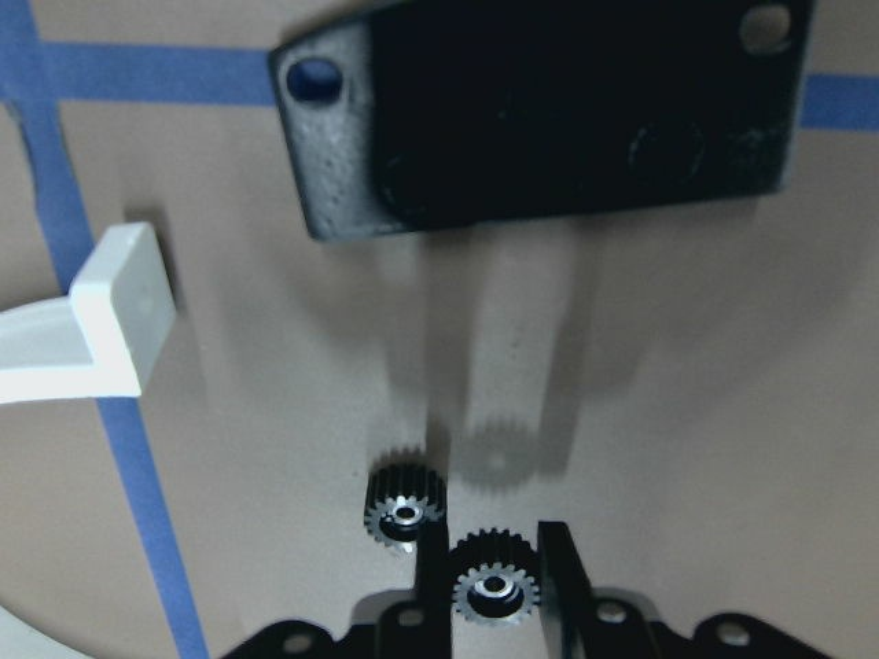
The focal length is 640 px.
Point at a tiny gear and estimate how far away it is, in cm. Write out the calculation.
Position in the image: (496, 591)
Edges: (493, 530), (497, 625)
Size in pixels = √((497 - 493)² + (625 - 530)²) = 95 px
Real size ≈ 2.2 cm
Distance = focal length · real size / size in pixels = 640 · 2.2 / 95 = 14.8 cm
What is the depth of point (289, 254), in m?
0.134
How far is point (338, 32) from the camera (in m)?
0.103
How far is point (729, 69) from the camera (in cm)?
10.5
